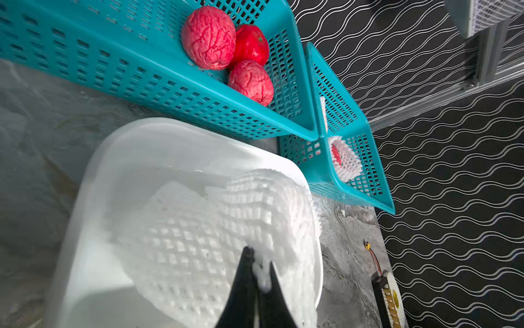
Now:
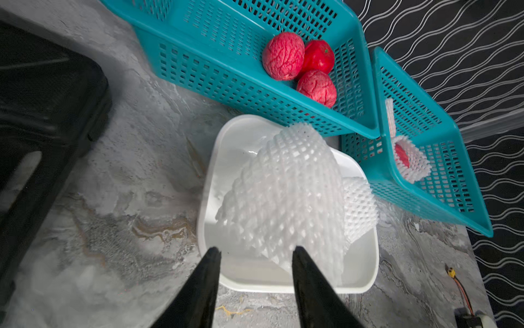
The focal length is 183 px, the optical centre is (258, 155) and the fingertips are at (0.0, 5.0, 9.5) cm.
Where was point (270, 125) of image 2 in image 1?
[193, 132]
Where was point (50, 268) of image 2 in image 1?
out of view
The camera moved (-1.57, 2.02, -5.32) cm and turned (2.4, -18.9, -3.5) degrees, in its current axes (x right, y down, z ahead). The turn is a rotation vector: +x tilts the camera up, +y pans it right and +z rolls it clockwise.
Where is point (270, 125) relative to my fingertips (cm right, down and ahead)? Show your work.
Match in image 1: (193, 132)
Lens distortion: small, but non-square pixels can throw off triangulation
Depth ≈ 22.2 cm
Right of the camera ≈ 1.5 cm
Down from the camera ≈ -3.4 cm
From the fingertips = (right, down, depth) − fingertips = (1.5, -3.4, 22.2) − (0.0, 5.0, 9.5) = (1.5, -8.4, 12.7) cm
Between the fingers? no
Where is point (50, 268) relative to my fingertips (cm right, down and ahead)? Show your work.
Match in image 1: out of view, so can't triangulate
Depth ≈ 14.9 cm
Right of the camera ≈ -16.9 cm
Down from the camera ≈ 8.6 cm
From the fingertips = (right, down, depth) − fingertips = (-16.9, 8.6, 14.9) − (0.0, 5.0, 9.5) = (-16.9, 3.6, 5.4) cm
Between the fingers? no
